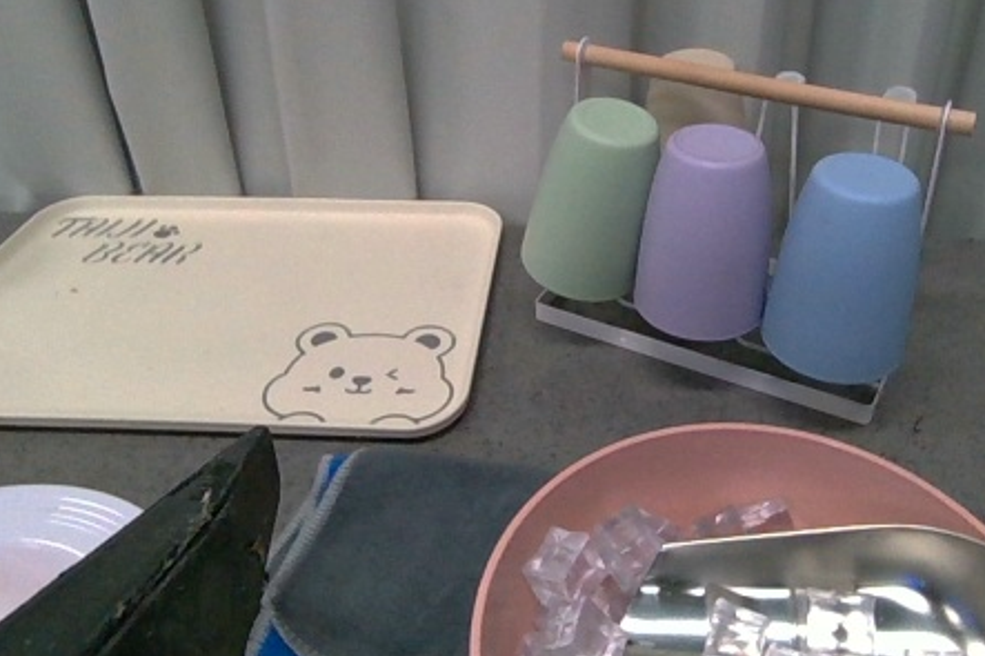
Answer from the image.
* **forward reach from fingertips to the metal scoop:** 0.128 m
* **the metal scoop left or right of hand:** right
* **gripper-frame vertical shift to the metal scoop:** 0.182 m down
